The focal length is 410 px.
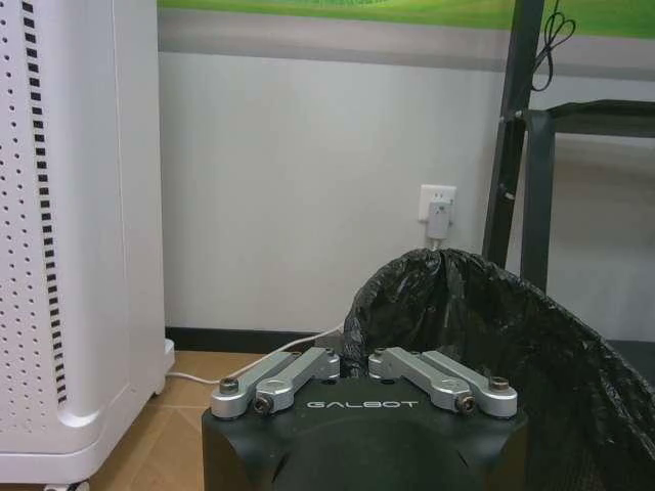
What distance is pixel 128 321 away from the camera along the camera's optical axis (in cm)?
59.1

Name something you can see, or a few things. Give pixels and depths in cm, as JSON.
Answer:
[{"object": "wall socket", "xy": [437, 192], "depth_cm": 91.0}, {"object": "white appliance", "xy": [71, 235], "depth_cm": 44.9}]

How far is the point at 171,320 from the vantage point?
0.966 meters

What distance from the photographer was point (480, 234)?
94.1cm

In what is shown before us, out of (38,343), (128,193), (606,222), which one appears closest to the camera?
(38,343)

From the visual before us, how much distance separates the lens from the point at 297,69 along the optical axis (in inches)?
33.57

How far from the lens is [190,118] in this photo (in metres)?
0.866

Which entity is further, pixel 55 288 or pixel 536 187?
pixel 536 187

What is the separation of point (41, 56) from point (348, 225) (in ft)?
2.088

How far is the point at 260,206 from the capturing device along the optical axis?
0.913m

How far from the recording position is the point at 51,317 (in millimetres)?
456

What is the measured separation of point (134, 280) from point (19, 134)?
0.839 feet

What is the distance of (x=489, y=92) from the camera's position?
87.6cm

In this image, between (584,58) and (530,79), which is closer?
(530,79)

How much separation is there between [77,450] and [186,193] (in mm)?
557

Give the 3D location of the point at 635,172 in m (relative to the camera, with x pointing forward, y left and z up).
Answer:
(0.922, -0.705, 0.186)

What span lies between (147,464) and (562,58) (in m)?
1.112

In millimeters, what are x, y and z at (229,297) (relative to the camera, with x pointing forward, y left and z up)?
(956, 236, -106)
